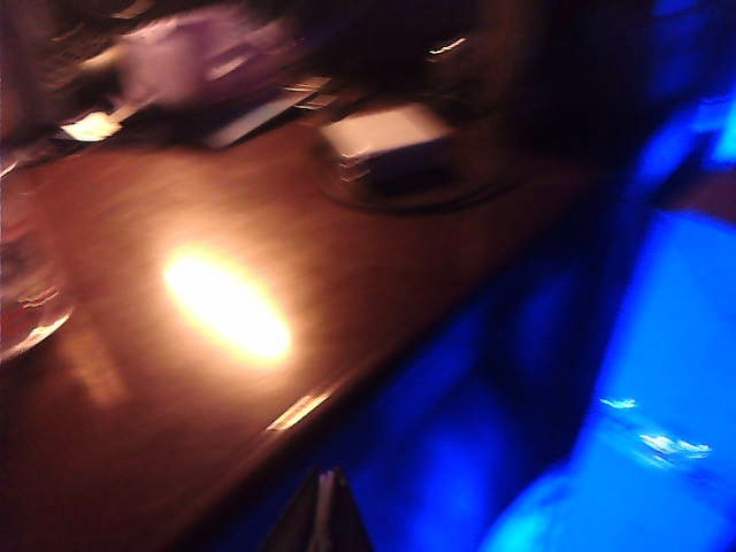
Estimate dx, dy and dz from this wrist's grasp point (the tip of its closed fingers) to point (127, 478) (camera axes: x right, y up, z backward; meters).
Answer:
(-0.095, -0.049, -0.124)

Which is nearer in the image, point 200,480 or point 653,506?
point 200,480

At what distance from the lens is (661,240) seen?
33.0 cm

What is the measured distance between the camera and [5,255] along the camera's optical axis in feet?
1.208

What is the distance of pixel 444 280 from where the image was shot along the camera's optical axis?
325mm

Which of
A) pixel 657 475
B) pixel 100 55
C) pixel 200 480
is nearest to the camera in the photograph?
pixel 200 480

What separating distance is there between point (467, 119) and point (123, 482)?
1.471ft

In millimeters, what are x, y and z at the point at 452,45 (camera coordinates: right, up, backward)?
(78, 230, -527)

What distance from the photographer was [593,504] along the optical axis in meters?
0.473

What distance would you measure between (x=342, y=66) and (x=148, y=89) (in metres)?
0.239

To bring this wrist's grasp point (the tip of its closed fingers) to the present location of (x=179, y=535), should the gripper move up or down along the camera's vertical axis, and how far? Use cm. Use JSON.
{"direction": "down", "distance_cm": 6.2}

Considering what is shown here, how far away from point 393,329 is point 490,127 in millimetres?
288

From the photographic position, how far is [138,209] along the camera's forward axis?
1.372 ft

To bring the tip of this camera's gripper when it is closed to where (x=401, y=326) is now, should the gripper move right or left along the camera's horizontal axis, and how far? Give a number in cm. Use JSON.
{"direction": "right", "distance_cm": 2.4}

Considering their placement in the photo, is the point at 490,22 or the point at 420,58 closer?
the point at 490,22

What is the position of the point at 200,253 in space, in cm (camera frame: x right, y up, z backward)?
(-12.0, 1.4, -36.1)

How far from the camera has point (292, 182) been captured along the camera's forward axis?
44.7 cm

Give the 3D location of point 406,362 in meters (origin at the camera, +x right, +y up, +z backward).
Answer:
(0.017, -0.047, -0.279)

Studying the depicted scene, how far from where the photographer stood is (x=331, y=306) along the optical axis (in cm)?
30.8

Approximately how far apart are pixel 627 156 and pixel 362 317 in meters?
0.304

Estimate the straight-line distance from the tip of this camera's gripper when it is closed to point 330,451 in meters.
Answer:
0.160

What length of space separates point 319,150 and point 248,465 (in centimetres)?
34.2

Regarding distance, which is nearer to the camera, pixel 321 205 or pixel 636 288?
pixel 636 288

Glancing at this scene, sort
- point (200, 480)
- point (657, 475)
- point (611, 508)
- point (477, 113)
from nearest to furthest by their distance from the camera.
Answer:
point (200, 480) → point (657, 475) → point (611, 508) → point (477, 113)

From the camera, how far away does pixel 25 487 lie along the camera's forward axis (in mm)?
219

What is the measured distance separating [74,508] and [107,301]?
0.467 feet

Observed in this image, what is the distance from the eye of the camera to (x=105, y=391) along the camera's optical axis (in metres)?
0.261
